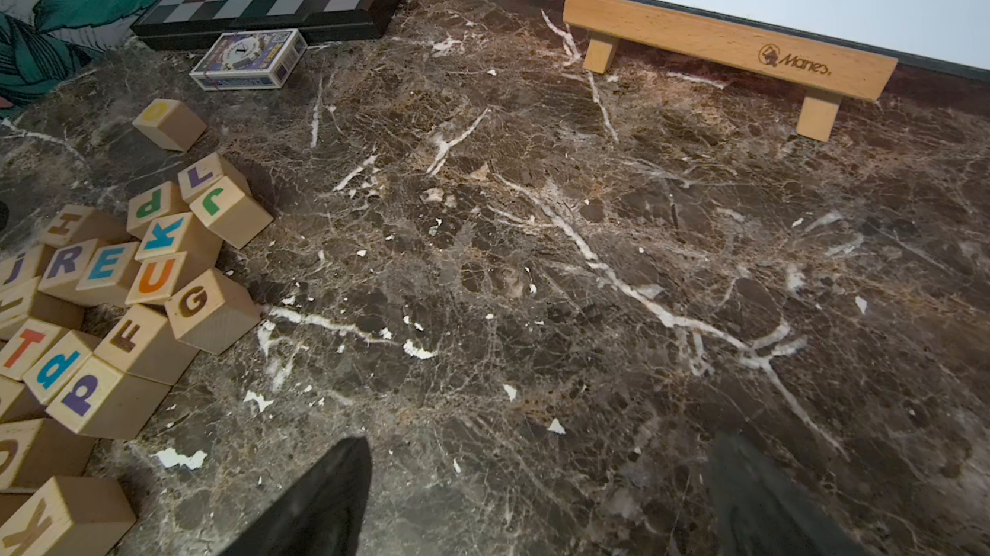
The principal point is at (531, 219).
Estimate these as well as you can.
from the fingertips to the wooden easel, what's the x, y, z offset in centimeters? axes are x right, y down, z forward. (16.8, -13.2, 12.5)
